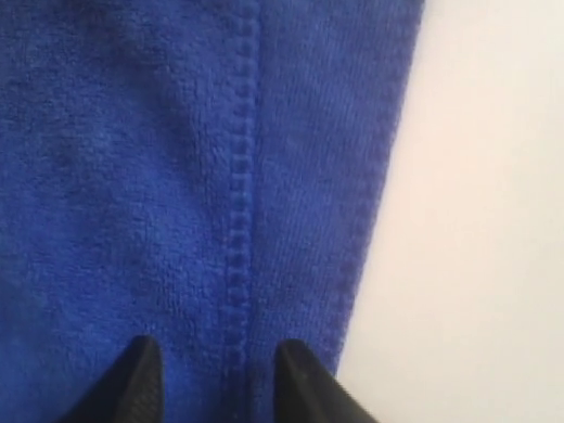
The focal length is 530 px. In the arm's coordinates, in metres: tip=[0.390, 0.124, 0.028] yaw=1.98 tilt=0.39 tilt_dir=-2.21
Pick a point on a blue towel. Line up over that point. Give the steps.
Blue towel: pixel (100, 172)
Where the gripper would land: (218, 371)
Error right in the picture ≈ -0.030 m
Error up in the picture ≈ 0.046 m
Picture right, in the arm's axes = (cos(yaw), sin(yaw)) = (cos(1.98), sin(1.98)) = (-0.398, 0.917)
Picture up, in the arm's axes = (-sin(yaw), cos(yaw)) = (-0.917, -0.398)
Move = error right · picture right + error up · picture up = -0.030 · (-0.398, 0.917) + 0.046 · (-0.917, -0.398) = (-0.030, -0.046) m
Goal = tip + move = (0.390, 0.124) + (-0.030, -0.046) = (0.360, 0.078) m
Distance to move = √((-0.030)² + (-0.046)²) = 0.055 m
Lined up already (within 0.02 m)? 0.055 ≥ 0.02, so no
